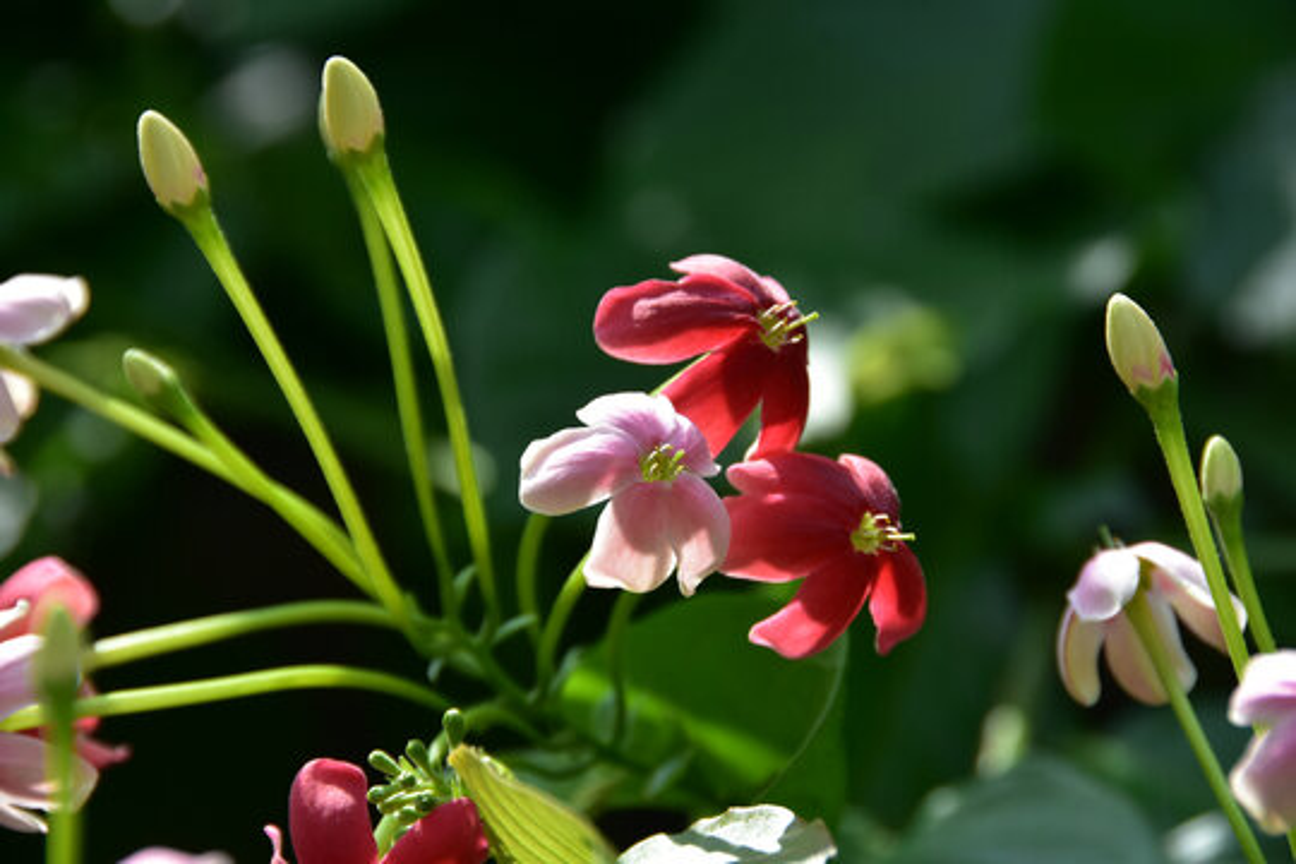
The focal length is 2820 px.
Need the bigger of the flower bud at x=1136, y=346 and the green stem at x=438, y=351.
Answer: green stem
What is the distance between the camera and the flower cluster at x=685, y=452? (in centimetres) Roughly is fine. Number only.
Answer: 33
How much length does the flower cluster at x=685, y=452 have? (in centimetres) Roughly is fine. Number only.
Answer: 5
